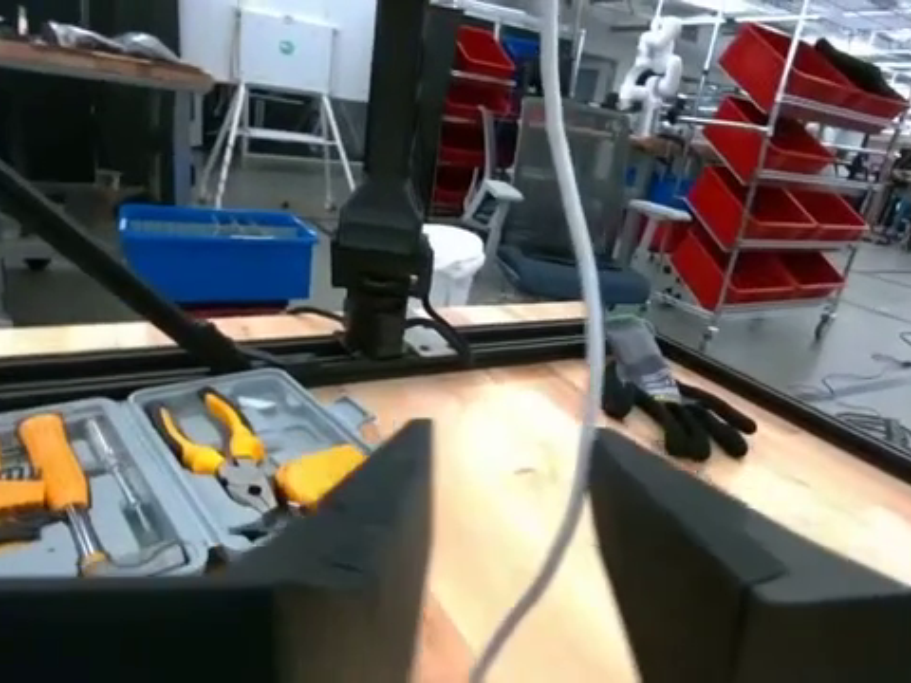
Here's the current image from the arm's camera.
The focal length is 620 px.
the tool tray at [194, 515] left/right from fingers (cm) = left: 15.6
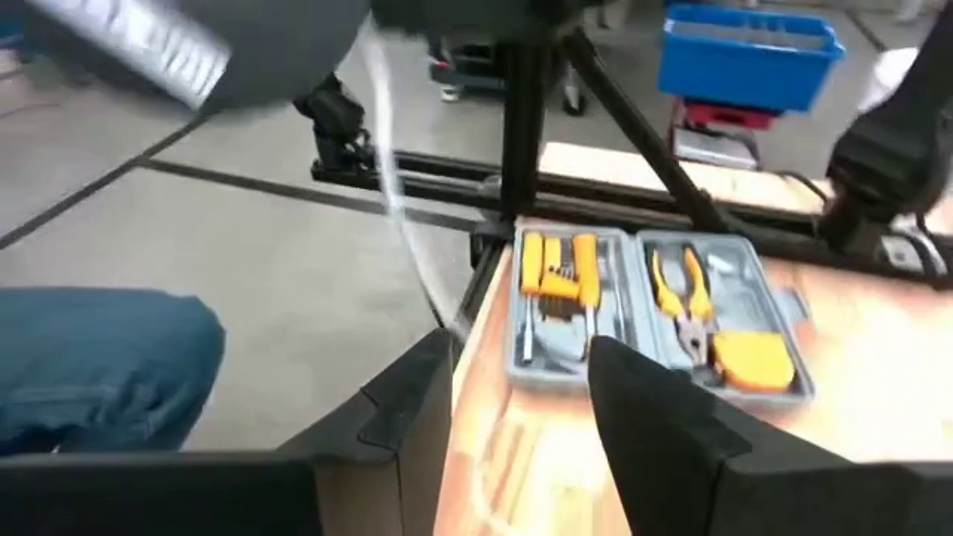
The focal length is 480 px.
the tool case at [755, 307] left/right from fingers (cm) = right: 25.0
